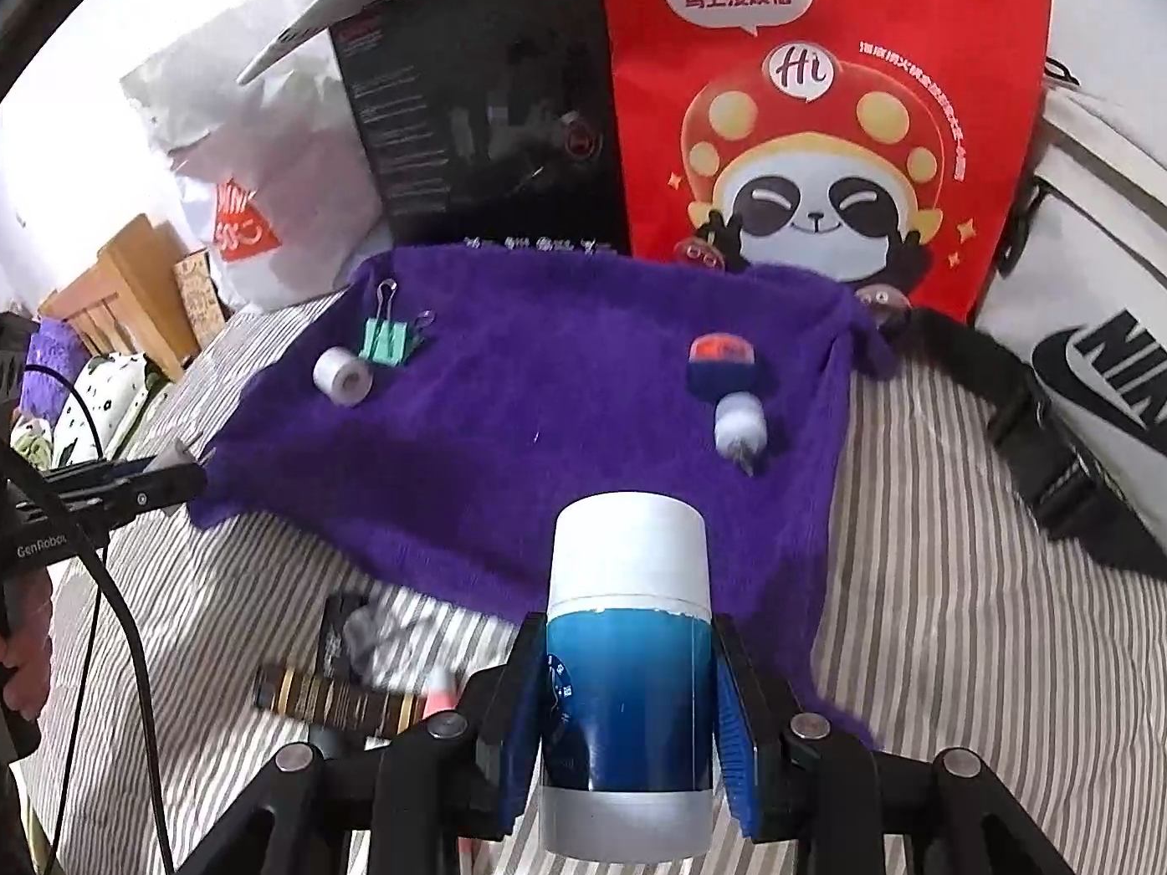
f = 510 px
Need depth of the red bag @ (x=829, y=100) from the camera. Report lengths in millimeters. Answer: The depth is 189 millimeters.
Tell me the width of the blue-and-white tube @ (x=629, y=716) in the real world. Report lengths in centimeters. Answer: 3.3 centimeters wide.
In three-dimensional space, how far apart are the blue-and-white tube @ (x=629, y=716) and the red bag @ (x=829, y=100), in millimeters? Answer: approx 280 millimeters
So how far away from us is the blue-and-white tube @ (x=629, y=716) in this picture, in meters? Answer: Maybe 0.088 meters.
